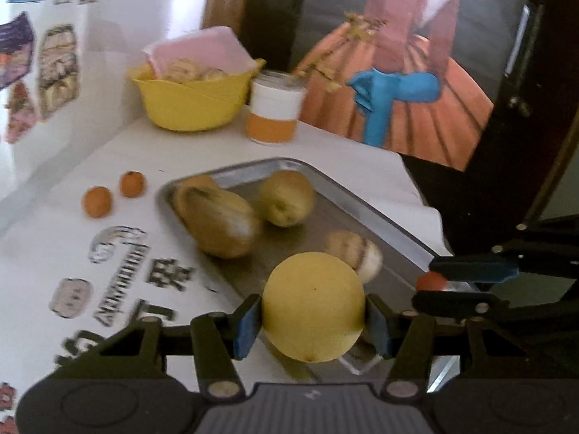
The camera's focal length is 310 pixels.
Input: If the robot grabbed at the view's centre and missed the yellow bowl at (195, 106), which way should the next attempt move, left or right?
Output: left
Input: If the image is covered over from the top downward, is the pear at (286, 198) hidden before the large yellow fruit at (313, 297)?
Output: yes
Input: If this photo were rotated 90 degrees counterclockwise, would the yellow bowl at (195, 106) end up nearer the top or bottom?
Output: bottom
